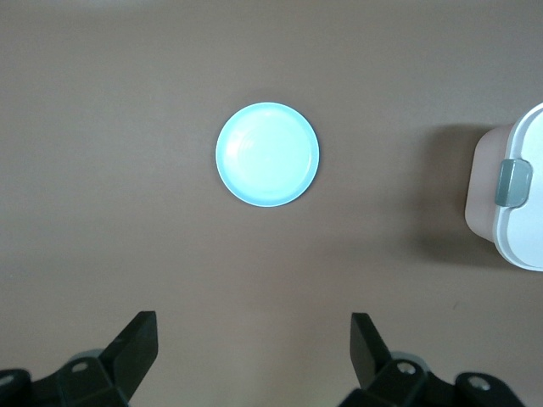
**Can you tell if point (72, 317) is closer to the camera than point (302, 13)?**
nope

**Please compute the straight-line distance between point (60, 119) and point (460, 131). Tell me briefly.**
approx 29.2 in

**Point (238, 20) closer than 11 in to the lens?**
nope

**From the viewpoint of this shot, is point (460, 131) under 50 in away?**
yep

